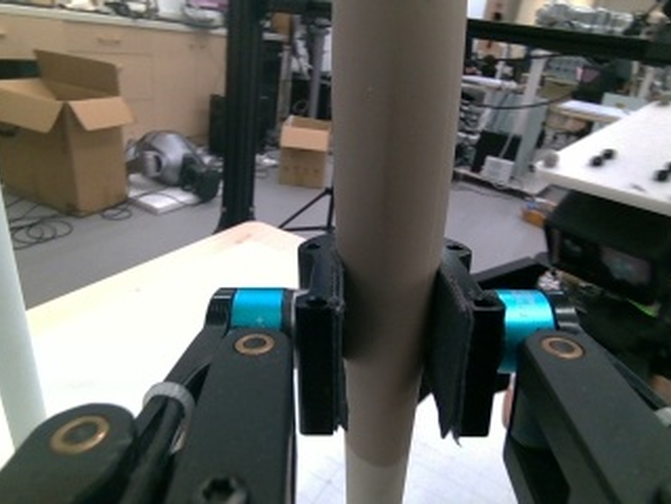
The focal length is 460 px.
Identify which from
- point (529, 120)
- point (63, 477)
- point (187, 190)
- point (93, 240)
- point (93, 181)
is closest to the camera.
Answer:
point (63, 477)

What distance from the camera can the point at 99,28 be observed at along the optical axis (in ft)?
7.73

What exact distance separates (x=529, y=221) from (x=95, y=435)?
3.01 meters

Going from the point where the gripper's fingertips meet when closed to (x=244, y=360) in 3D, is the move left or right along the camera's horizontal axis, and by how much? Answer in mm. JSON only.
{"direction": "left", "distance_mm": 23}

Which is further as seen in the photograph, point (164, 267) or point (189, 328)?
point (164, 267)

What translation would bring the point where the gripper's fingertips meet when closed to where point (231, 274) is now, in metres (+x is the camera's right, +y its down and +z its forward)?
(-0.143, 0.021, 0.471)

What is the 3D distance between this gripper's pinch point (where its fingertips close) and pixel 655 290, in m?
0.10

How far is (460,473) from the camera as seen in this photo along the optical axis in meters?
0.36

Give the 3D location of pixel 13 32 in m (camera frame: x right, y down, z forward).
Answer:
(-1.463, -0.997, 2.052)

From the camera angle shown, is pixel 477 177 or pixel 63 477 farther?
pixel 477 177

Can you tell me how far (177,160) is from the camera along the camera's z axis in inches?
92.68

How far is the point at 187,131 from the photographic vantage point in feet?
9.96

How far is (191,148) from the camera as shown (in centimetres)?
246.9

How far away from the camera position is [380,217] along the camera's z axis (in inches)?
3.17

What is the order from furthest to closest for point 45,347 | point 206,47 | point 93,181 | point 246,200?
point 206,47 > point 93,181 > point 246,200 > point 45,347

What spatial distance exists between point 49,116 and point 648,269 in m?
2.15

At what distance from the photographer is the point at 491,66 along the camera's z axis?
3.98 metres

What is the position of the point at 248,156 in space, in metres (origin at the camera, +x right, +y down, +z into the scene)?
(-0.270, -0.296, 1.413)

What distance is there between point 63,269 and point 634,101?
12.947ft

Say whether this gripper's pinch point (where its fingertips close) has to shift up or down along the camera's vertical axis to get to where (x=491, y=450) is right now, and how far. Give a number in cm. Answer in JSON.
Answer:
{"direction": "down", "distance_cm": 16.0}

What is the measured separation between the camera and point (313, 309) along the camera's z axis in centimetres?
7.5

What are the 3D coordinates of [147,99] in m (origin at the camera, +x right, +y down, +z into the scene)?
(-1.125, -0.912, 2.717)

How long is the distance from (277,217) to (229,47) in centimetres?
110.8

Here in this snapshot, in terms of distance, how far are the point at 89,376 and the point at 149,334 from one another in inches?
2.86

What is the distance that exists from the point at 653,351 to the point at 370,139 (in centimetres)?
14.7

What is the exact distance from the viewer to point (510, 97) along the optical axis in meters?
3.55

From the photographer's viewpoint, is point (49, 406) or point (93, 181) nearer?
point (49, 406)
